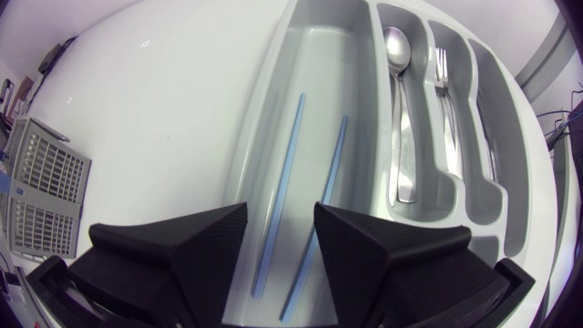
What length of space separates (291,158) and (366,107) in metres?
0.07

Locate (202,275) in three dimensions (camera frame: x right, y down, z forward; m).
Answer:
(-0.030, 0.045, 0.063)

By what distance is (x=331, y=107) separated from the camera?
0.18m

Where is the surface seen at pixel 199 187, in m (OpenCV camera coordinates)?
(-0.071, 0.029, 0.165)

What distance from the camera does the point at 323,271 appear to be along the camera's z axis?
0.434ft

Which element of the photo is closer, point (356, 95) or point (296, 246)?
point (296, 246)

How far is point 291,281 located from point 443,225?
0.11m

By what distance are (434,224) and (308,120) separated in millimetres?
131

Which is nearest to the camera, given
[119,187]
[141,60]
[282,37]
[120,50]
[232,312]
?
[232,312]

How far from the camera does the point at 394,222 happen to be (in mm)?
77

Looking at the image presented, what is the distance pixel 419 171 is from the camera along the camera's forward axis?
0.15 metres

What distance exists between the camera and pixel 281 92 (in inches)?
6.48

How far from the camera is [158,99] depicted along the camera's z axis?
208 mm

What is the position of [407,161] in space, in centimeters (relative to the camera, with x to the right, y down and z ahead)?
(10.7, 0.7, 15.6)

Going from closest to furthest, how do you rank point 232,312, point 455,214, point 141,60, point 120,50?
point 455,214 → point 232,312 → point 141,60 → point 120,50

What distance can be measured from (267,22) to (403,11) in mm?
178

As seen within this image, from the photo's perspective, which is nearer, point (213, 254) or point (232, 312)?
point (213, 254)

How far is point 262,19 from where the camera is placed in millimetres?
248

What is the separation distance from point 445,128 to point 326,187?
0.448ft

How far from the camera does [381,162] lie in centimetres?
11.2

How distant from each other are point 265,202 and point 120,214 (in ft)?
0.52

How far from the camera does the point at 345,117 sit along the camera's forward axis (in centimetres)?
17.7

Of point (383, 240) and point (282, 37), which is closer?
point (383, 240)
